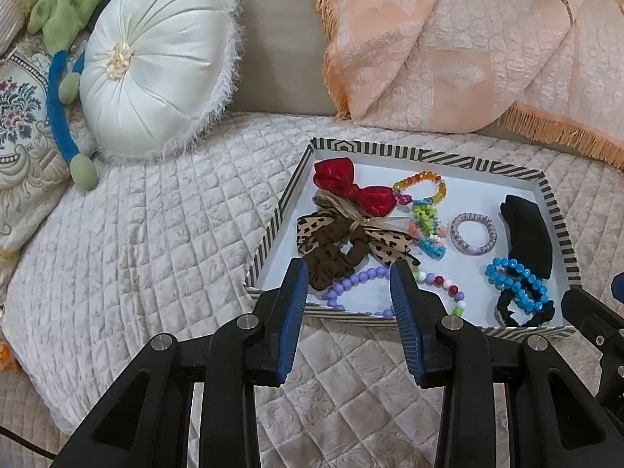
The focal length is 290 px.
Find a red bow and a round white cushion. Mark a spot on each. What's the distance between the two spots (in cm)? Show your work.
Red bow: at (333, 174), depth ≈ 34.8 cm
Round white cushion: at (163, 45), depth ≈ 34.2 cm
Gap across the image ≈ 34.5 cm
Depth gap = 34.8 - 34.2 = 0.6 cm
Distance = √(gap across the image² + depth gap²) = √(34.5² + 0.6²) = 34.5 cm
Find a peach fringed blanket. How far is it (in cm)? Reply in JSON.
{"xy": [457, 21], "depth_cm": 35.8}
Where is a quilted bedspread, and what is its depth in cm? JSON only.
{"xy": [132, 260], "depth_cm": 28.6}
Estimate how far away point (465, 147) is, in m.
0.436
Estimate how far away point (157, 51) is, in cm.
34.4
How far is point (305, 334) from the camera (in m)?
0.241
